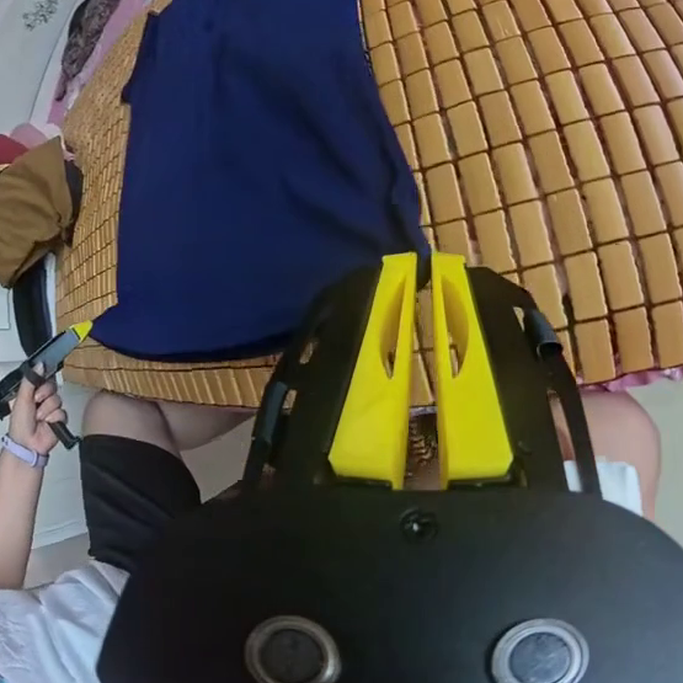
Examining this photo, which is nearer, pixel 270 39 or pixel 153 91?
pixel 270 39

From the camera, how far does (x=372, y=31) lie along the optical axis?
0.729 feet

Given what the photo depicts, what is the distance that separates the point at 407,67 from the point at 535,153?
130 millimetres

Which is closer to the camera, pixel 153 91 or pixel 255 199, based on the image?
pixel 255 199

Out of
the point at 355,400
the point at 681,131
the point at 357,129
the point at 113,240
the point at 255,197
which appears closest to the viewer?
the point at 355,400

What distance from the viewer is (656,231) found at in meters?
0.142

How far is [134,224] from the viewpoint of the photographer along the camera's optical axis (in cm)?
45.8

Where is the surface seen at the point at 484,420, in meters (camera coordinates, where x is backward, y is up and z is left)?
(-0.067, -0.017, -0.028)

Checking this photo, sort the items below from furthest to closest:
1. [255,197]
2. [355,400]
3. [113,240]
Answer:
[113,240] > [255,197] > [355,400]

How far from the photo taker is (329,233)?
0.270 metres

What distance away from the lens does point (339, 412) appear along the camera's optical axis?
0.075 metres

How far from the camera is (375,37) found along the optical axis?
22.2cm

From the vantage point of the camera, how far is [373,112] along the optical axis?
232 mm

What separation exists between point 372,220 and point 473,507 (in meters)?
0.227

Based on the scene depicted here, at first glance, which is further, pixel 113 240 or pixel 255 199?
pixel 113 240

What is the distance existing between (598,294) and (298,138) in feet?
0.914

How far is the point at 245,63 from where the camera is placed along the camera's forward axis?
0.308 metres

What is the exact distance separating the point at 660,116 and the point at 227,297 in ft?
1.302

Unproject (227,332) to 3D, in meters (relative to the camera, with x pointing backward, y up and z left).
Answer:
(-0.350, 0.005, 0.116)

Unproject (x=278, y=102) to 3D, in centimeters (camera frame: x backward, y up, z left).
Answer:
(-28.8, 22.7, 7.4)

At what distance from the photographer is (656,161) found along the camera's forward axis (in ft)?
0.429

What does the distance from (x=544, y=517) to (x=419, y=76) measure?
0.929 feet

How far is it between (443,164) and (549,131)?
0.260 feet
